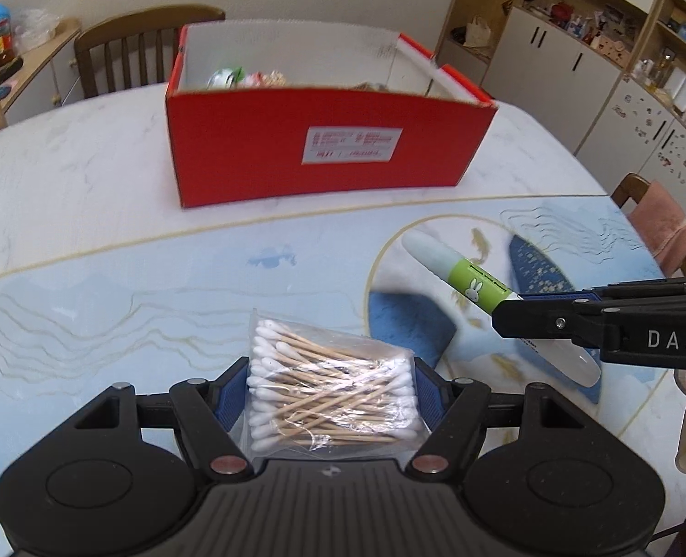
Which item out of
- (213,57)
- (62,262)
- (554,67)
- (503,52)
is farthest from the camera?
(503,52)

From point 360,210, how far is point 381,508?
0.901 feet

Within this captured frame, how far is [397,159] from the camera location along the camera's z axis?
29.5cm

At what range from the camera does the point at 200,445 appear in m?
0.07

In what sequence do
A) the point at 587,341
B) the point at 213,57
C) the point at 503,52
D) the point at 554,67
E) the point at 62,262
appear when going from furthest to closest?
the point at 503,52
the point at 554,67
the point at 213,57
the point at 62,262
the point at 587,341

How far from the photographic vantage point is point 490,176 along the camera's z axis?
394 millimetres

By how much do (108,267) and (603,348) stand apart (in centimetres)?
33.2

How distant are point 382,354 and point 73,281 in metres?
0.24

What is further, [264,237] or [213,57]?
[213,57]

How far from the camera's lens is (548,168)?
18.21 inches

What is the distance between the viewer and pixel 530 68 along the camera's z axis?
1.82 m

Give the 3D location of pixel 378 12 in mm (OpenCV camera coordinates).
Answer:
(139, -956, 956)

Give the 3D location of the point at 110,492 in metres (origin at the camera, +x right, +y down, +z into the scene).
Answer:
(-0.042, 0.039, 0.043)

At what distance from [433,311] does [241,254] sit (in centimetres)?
15.3

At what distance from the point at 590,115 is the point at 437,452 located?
238.1 cm

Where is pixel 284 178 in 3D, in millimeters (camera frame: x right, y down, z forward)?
(-48, -84, 276)

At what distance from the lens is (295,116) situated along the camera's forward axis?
22.5cm

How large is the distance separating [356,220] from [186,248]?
0.14 m

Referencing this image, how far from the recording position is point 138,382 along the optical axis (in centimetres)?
18.2

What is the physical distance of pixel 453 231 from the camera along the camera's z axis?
1.034ft

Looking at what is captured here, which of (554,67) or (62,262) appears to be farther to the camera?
(554,67)

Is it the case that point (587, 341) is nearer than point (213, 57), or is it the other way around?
point (587, 341)

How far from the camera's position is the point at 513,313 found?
164mm
